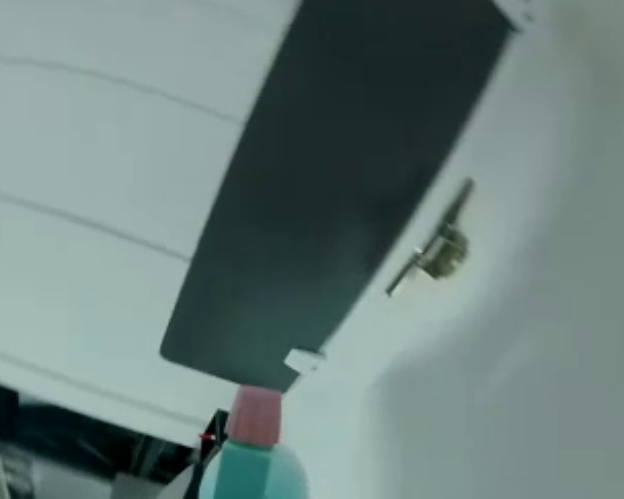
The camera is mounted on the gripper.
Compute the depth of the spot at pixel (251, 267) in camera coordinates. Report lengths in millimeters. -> 405 mm, roughly.
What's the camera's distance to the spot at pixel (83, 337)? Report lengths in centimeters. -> Its depth is about 61.1 cm.
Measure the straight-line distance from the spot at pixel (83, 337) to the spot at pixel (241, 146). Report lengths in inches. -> Looks like 24.8 in.
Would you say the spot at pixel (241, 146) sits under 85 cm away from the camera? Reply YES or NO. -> YES
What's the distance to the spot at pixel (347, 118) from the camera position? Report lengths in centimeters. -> Roughly 37.5 cm from the viewpoint.
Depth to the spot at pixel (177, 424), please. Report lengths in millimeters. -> Roughly 709 mm from the viewpoint.
